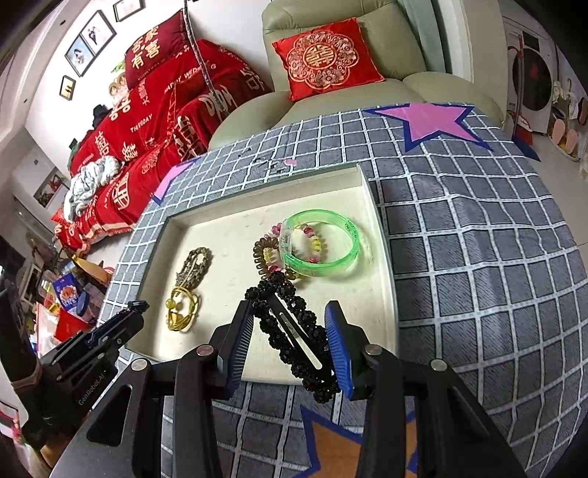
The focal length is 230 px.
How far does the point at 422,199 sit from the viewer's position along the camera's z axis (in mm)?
211

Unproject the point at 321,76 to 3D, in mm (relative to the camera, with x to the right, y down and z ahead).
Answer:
(133, -700, 703)

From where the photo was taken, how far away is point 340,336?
0.09 meters

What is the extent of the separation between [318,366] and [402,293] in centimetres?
10.5

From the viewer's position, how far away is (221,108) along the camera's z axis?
834mm

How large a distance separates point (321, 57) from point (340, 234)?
0.89 metres

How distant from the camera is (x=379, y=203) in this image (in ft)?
0.76

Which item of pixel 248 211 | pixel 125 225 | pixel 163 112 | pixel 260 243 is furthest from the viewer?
pixel 125 225

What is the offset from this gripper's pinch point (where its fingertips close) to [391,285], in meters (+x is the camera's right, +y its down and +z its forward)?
(0.073, -0.012, 0.020)

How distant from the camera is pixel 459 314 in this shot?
0.463ft

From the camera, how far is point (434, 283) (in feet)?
0.54

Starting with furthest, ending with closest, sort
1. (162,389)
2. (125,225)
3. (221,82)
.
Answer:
(125,225) → (221,82) → (162,389)

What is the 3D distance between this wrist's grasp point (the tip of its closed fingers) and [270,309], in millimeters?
12

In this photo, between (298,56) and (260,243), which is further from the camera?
(298,56)

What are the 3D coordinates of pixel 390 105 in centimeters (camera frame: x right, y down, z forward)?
(19.9, -28.3, 34.0)

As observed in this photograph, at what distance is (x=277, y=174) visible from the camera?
0.32 metres

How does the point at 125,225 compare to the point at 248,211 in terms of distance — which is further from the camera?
the point at 125,225

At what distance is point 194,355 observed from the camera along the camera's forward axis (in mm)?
70

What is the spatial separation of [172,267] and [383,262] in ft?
0.90

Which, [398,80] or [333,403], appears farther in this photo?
[398,80]

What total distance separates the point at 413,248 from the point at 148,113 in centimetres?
187.7

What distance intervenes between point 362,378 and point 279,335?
61mm

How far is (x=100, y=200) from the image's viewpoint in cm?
127.6

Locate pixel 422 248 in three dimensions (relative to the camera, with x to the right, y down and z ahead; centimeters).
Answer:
(12.5, -0.2, 18.4)

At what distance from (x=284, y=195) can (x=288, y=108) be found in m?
0.72

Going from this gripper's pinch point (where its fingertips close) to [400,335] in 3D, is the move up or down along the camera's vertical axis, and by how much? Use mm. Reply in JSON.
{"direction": "down", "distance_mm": 30}

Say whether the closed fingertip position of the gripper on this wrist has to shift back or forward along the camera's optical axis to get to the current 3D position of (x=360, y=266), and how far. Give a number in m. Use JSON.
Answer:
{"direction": "forward", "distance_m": 0.069}
